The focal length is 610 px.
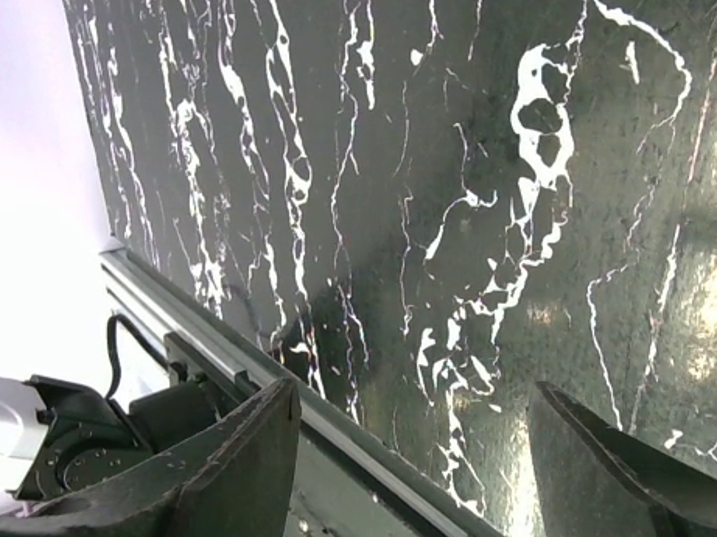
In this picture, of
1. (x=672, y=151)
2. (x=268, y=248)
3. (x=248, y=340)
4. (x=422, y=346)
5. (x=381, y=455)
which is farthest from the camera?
(x=248, y=340)

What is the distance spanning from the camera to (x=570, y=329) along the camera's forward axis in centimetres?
20.4

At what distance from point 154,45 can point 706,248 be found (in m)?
0.393

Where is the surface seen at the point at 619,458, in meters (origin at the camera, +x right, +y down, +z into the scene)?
(0.040, 0.029, 0.088)

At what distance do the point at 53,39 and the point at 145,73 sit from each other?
238 millimetres

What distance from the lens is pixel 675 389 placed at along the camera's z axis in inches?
6.92

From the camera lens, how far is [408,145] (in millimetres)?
251

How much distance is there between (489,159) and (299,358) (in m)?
0.208

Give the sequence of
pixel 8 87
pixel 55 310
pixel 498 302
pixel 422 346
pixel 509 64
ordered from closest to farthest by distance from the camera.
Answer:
pixel 509 64
pixel 498 302
pixel 422 346
pixel 8 87
pixel 55 310

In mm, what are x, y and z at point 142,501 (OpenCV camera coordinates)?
(-27, 29, 77)

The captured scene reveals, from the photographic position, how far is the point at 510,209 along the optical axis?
0.214 meters

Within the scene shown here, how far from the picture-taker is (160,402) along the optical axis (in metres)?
0.474

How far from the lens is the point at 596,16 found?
0.172 metres

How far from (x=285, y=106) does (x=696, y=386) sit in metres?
0.235

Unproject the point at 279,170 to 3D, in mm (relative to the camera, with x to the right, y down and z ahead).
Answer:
(-42, -53, 343)

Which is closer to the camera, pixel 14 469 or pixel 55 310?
pixel 14 469

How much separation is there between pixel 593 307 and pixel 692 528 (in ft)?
0.477

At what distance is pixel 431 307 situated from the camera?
0.864ft

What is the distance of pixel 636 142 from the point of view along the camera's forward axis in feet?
0.557

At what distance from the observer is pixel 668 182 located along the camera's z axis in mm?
164

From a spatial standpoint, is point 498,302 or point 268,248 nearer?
point 498,302

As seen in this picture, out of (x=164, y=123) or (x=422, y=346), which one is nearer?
(x=422, y=346)

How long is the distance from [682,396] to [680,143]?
0.247 feet
